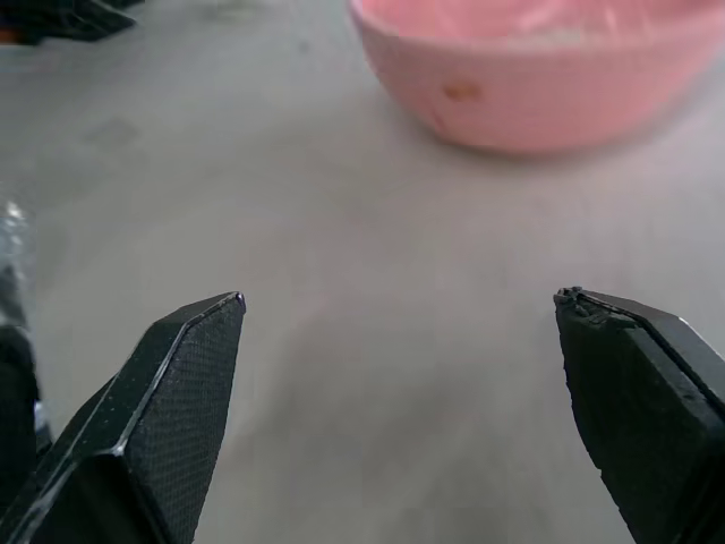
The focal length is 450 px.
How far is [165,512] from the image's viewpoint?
0.202 ft

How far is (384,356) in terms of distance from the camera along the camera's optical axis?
11.6cm

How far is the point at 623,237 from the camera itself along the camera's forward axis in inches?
5.46

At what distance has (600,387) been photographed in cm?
7.8

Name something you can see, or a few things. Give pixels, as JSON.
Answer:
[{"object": "bowl", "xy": [531, 79]}]

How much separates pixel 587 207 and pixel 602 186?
0.038ft

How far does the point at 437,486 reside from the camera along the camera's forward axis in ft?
0.312

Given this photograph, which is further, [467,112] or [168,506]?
[467,112]

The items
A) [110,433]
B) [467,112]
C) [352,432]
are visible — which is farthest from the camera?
[467,112]

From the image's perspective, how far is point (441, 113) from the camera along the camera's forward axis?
153 mm

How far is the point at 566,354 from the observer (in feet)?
0.299

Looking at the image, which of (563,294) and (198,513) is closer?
(198,513)

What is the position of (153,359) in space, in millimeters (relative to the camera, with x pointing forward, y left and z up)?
(67, 31, -13)

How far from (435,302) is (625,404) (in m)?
0.063

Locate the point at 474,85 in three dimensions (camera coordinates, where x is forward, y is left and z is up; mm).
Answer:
(134, -35, 56)

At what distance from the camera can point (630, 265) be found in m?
0.131

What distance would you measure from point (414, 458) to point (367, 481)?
0.037 ft

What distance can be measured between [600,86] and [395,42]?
0.061 meters
